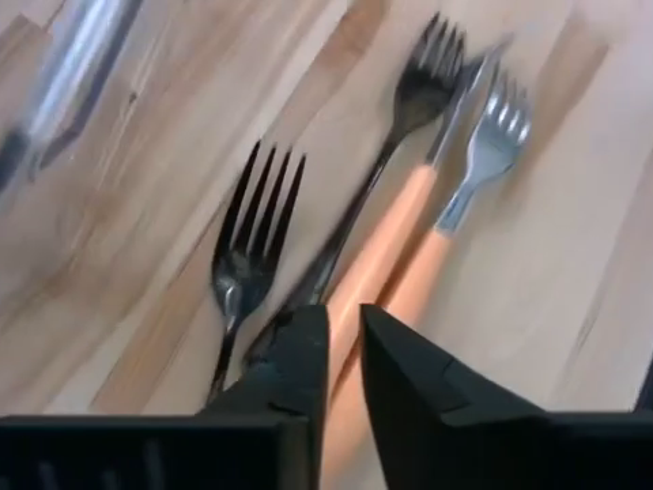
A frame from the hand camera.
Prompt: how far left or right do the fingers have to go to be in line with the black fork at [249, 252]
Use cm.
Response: left 3.2 cm

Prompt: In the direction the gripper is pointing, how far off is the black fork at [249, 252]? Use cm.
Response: 5.9 cm

